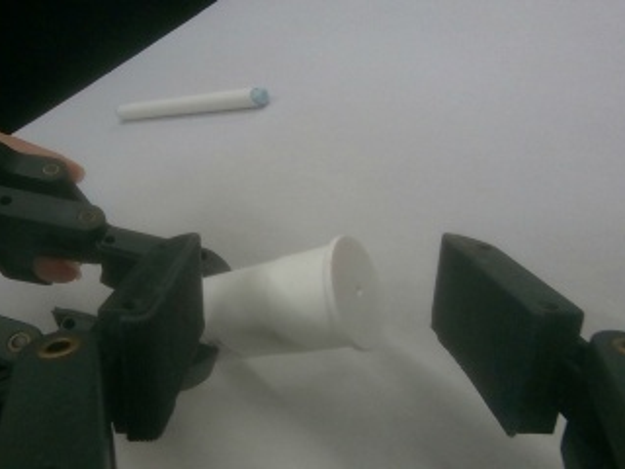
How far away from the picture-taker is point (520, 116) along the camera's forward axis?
7.95 inches

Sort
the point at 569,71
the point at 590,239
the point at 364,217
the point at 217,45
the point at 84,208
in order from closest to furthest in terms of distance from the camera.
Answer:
the point at 84,208, the point at 590,239, the point at 364,217, the point at 569,71, the point at 217,45

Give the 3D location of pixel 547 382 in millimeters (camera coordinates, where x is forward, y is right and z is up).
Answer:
(71, 38, -24)

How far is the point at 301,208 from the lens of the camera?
203 mm

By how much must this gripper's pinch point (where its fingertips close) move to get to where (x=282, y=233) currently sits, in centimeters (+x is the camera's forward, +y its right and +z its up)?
(8.3, -1.5, 0.7)

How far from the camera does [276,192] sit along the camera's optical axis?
21.8 cm

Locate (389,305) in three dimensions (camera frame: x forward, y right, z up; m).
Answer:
(0.153, 0.027, -0.025)

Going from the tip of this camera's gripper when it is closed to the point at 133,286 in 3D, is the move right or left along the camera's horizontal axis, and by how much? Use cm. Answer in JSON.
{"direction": "left", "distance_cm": 3.2}

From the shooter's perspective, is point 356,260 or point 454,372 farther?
point 454,372

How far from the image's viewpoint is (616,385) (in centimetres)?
5.8

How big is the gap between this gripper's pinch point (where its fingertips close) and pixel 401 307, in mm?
52

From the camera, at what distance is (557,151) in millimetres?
180

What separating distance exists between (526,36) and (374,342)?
22.5 centimetres

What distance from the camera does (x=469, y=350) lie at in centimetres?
8.6

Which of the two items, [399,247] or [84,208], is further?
[399,247]

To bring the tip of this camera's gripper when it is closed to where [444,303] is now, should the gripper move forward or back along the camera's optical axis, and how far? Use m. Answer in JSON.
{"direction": "back", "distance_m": 0.018}

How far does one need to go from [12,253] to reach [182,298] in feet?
0.29

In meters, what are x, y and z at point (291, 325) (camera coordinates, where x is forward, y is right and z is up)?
(0.096, -0.005, -0.021)

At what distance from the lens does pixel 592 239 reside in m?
0.15

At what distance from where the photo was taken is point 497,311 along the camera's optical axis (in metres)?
0.08

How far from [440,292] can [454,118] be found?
0.14m

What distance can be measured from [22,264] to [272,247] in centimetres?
9.7

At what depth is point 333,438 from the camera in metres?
0.13

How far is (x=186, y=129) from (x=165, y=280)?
0.810 ft

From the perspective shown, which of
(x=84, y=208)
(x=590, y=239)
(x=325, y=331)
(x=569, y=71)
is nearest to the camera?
(x=325, y=331)

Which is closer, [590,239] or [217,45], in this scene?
[590,239]

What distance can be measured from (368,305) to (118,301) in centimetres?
5.8
